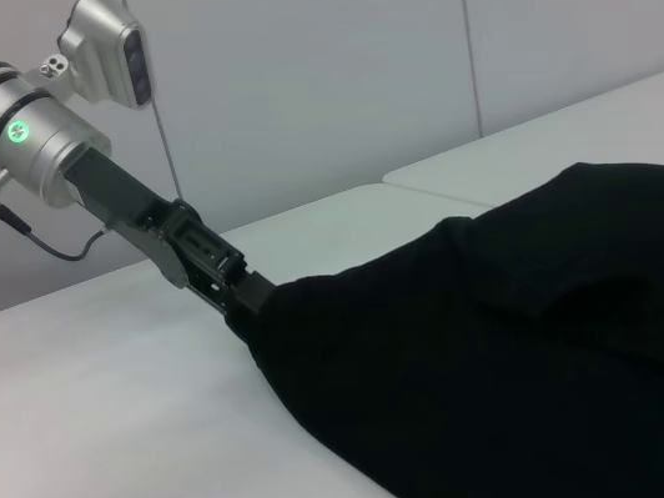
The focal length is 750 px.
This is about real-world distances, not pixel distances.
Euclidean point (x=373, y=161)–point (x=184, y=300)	38.1 cm
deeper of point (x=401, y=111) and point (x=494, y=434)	Point (x=401, y=111)
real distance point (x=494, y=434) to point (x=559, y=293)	13.0 cm
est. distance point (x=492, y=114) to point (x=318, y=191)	26.3 cm
